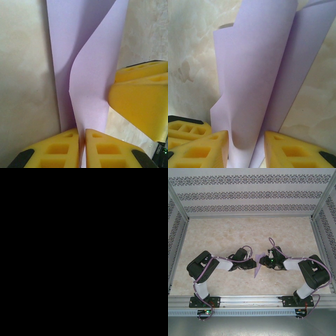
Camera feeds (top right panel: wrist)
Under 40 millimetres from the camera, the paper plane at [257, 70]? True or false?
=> false
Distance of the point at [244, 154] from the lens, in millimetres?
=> approx. 101 millimetres
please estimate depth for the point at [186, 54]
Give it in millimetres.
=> approx. 161 millimetres
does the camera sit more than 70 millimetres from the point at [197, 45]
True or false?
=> true
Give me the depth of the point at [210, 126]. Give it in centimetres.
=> approx. 14.8 centimetres
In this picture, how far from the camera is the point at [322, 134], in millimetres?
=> approx. 69 millimetres
